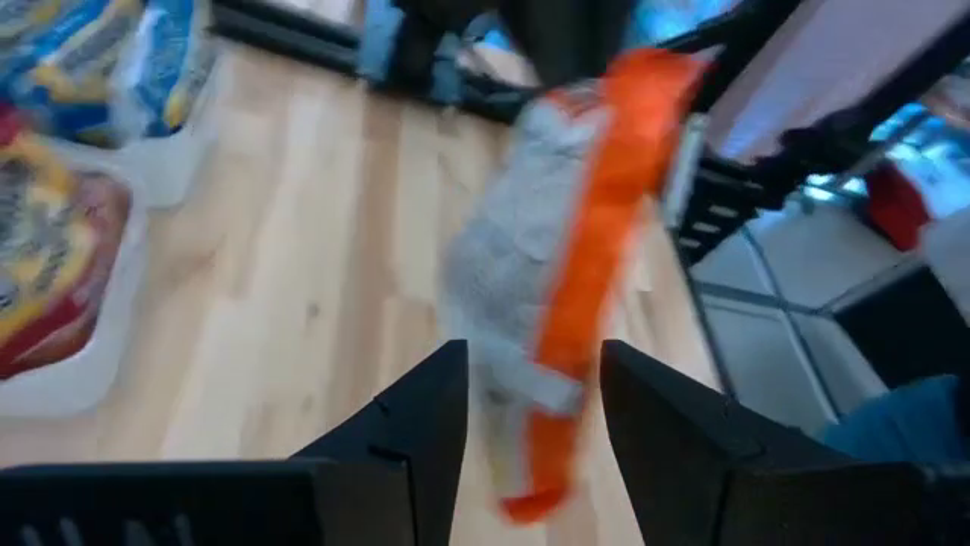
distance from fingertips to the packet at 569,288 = 1.8 cm
